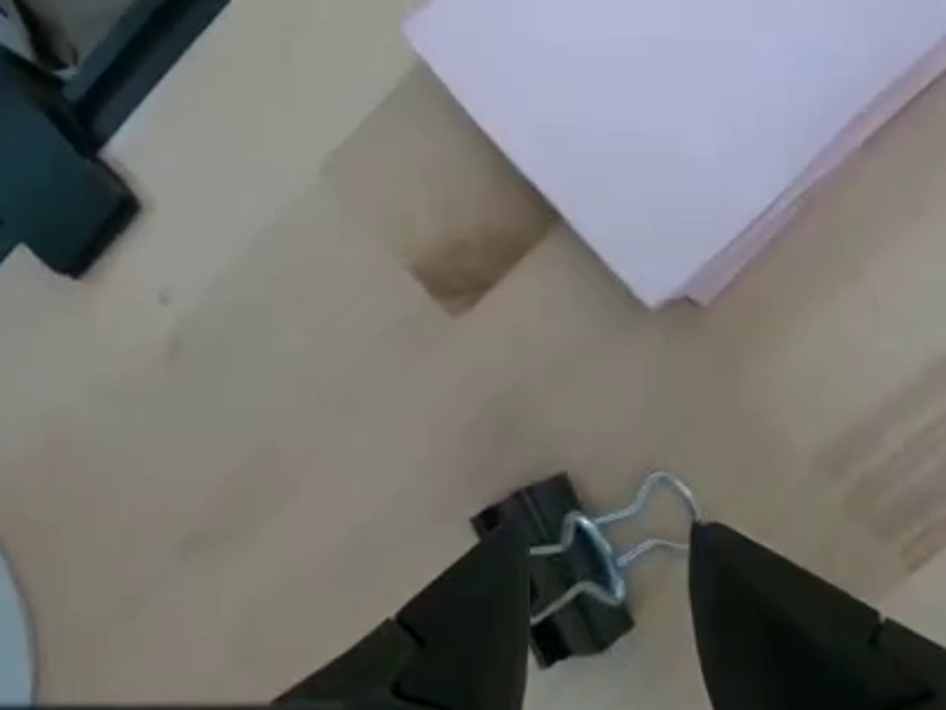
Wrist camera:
Centering the claw on the small black clip at (554, 587) means moving it 7 millimetres to the left and 26 millimetres down.
The forward offset of the small black clip at (554, 587) from the gripper's fingertips along the gripper's axis is 30 millimetres.
